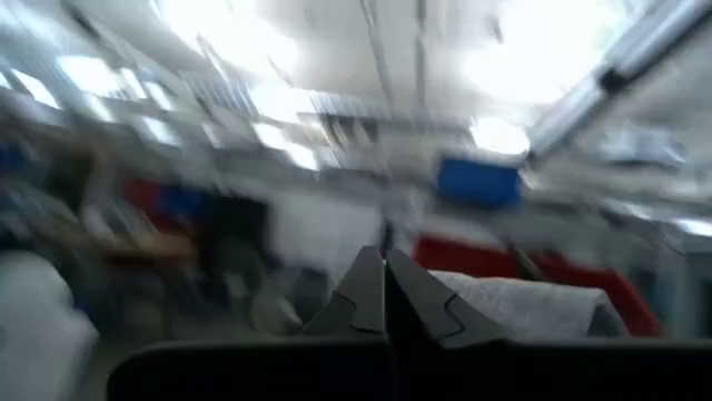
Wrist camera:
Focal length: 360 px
Along the camera's viewing axis, the point at (348, 290) is 0.08 m out.
The point at (101, 241) is more remote from the camera than the point at (471, 248) by 1.10 m.
The camera sees the point at (392, 277) at a depth of 0.09 m.
From the lens, the point at (177, 270) is about 3.36 m away.
From the viewpoint of this photo, the point at (690, 342) is 0.04 m away.
